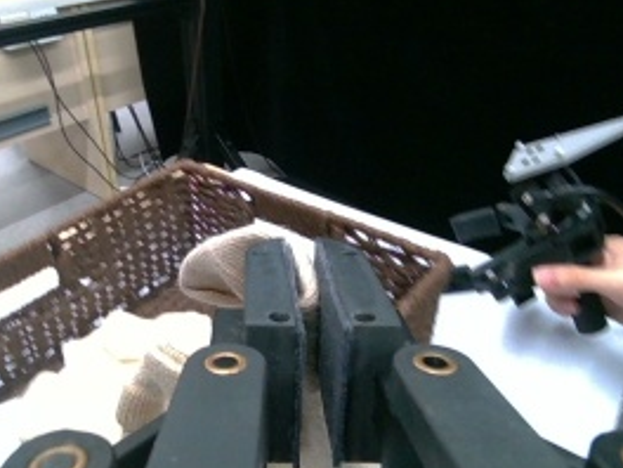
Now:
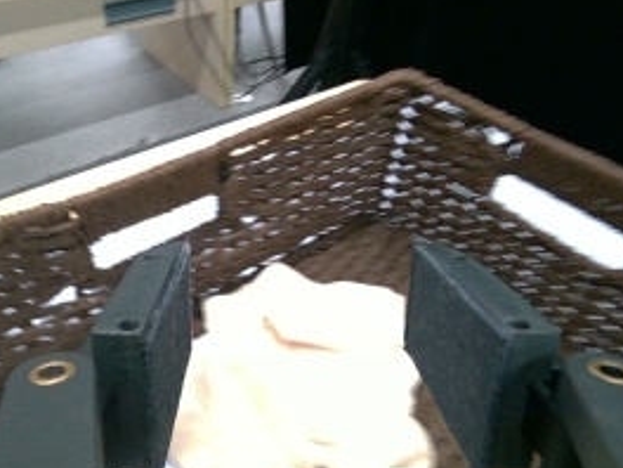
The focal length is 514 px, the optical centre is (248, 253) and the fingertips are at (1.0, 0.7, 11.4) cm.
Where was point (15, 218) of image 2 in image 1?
out of view
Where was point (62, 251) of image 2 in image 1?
out of view
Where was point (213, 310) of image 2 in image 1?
[69, 352]
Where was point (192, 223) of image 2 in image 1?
[40, 291]
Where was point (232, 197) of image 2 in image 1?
[67, 267]
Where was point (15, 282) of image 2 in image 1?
out of view
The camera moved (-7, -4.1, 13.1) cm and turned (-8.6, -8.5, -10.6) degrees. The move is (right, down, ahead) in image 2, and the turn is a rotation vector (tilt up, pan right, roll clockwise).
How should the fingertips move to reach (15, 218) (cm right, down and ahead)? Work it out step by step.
Same point in image 1: out of view, so can't triangulate
Depth ≈ 22.8 cm
Right of the camera = (x − centre x) × depth ÷ focal length = (15 − 248) × 22.8 ÷ 514 = -10.3 cm
Down from the camera = (y − centre y) × depth ÷ focal length = (218 − 253) × 22.8 ÷ 514 = -1.6 cm
Offset = (right, down, depth) − fingertips = (-10.3, -1.6, 22.8) − (1.0, 0.7, 11.4) = (-11.3, -2.3, 11.4) cm
If I closed now, would that point be between the fingertips? no
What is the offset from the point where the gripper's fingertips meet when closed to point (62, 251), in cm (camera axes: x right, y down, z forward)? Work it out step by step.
Same point in image 1: out of view, so can't triangulate
Depth ≈ 25.1 cm
Right of the camera = (x − centre x) × depth ÷ focal length = (62 − 248) × 25.1 ÷ 514 = -9.1 cm
Down from the camera = (y − centre y) × depth ÷ focal length = (251 − 253) × 25.1 ÷ 514 = -0.1 cm
Offset = (right, down, depth) − fingertips = (-9.1, -0.1, 25.1) − (1.0, 0.7, 11.4) = (-10.1, -0.8, 13.7) cm
If I closed now, would that point be between the fingertips? no
